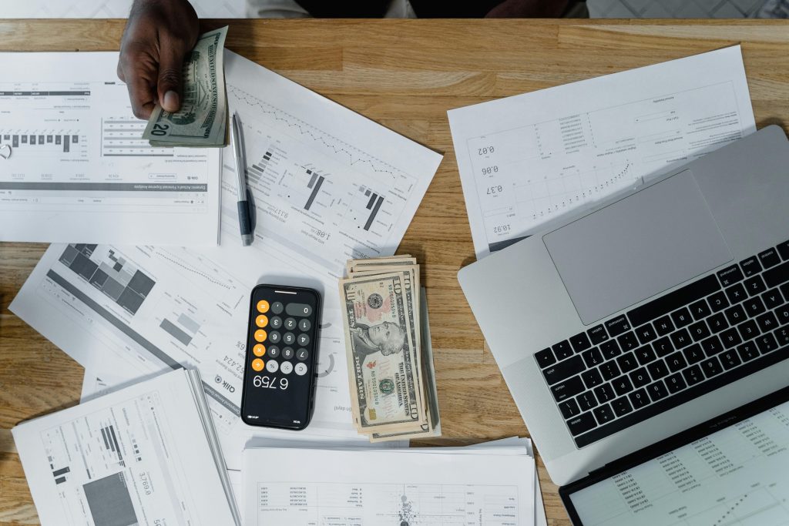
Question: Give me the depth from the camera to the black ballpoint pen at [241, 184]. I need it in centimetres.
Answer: 79.9cm

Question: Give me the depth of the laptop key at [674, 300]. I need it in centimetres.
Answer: 75.0cm

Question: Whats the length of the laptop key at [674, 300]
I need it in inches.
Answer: 3.7in

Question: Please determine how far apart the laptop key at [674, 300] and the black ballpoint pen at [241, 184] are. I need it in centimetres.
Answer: 44.7cm

